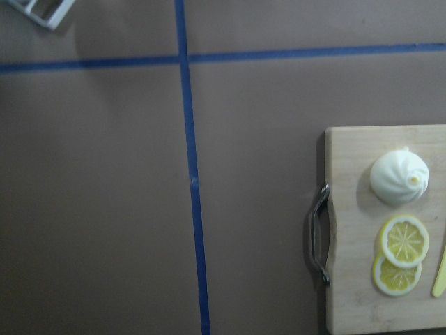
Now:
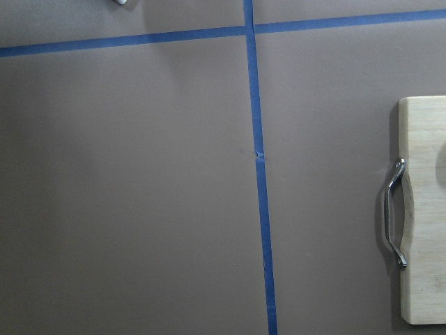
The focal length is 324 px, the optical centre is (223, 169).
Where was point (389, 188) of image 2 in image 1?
[315, 211]
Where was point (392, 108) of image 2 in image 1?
[319, 136]
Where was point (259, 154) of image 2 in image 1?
[194, 179]
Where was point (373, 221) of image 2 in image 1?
[301, 242]
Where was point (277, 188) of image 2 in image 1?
[212, 213]
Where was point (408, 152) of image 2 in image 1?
[332, 179]
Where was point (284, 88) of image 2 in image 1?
[218, 116]
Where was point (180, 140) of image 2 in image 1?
[116, 167]
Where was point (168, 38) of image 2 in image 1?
[101, 65]
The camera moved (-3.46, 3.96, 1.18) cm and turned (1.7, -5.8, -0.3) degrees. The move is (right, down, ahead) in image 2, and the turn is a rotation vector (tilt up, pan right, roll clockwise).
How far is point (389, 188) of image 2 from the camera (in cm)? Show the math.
Same point in image 1: (315, 211)
Lens distortion: small
Without the rotation = (315, 211) rotated by (-1.7, 5.8, 0.3) degrees = (352, 223)
Disparity in x = 352 - 389 = -37 px
Pixels from centre = 352 - 223 = 129 px
Depth = (focal length · move right - pixels from centre · move ahead) / disparity = (324 · (-3.46) - 129 · 1.18) / (-37) = (-1121.04 - 152.22) / (-37) = -1273.26 / (-37) = 34.4 cm
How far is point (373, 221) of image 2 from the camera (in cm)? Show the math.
Same point in image 1: (301, 242)
Lens distortion: small
Without the rotation = (301, 242) rotated by (-1.7, 5.8, 0.3) degrees = (337, 255)
Disparity in x = 337 - 373 = -36 px
Pixels from centre = 337 - 223 = 114 px
Depth = (focal length · move right - pixels from centre · move ahead) / disparity = (324 · (-3.46) - 114 · 1.18) / (-36) = (-1121.04 - 134.52) / (-36) = -1255.56 / (-36) = 34.9 cm
